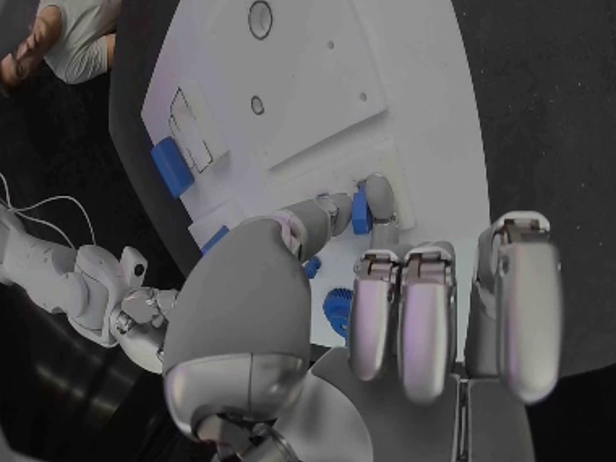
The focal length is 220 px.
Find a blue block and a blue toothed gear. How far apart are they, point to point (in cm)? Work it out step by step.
Blue block: at (167, 156), depth ~ 21.9 cm
Blue toothed gear: at (337, 303), depth ~ 21.8 cm
Gap in the image plane ~ 25.0 cm
Depth gap = 21.9 - 21.8 = 0.1 cm
Straight-line distance = sqrt(gap in the image plane**2 + depth gap**2) = sqrt(25.0**2 + 0.1**2) = 25.0 cm
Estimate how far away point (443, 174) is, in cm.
13.0
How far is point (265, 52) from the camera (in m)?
0.129
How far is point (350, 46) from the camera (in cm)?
10.9
